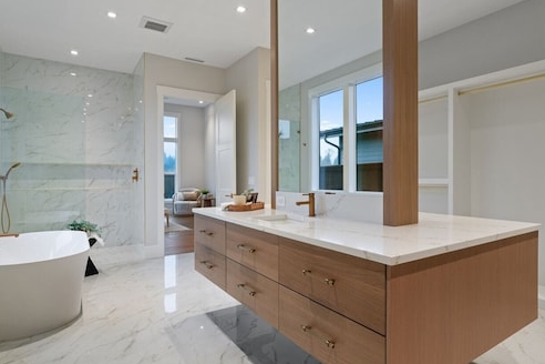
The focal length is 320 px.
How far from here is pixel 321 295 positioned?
1.25 meters

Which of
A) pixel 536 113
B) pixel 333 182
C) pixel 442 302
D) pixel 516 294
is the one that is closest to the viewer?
pixel 442 302

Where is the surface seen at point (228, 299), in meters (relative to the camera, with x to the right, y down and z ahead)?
(-0.40, 1.10, 3.06)

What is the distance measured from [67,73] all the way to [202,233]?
4.28m

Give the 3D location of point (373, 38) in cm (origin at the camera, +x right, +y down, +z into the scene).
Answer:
(57, -80, 177)

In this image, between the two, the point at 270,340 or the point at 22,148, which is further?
the point at 22,148

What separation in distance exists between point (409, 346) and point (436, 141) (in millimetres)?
3120

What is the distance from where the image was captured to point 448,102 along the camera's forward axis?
130 inches

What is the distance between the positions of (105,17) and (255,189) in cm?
253

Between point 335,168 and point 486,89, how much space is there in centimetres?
212

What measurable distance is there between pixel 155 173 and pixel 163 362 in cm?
310

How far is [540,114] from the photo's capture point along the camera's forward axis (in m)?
2.76

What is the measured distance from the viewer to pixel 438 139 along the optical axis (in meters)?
3.56

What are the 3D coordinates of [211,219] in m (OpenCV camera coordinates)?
(-0.42, 0.26, 2.32)

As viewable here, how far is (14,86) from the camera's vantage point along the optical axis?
4.94 meters

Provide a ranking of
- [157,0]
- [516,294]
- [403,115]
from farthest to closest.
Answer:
[157,0]
[403,115]
[516,294]

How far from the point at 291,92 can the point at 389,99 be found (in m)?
1.03

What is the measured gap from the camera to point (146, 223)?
15.4ft

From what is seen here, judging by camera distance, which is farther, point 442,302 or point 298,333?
point 298,333

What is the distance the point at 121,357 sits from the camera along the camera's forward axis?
6.95ft

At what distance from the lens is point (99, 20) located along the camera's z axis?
12.5 ft

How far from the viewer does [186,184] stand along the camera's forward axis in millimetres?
9157

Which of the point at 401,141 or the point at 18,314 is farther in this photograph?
the point at 18,314
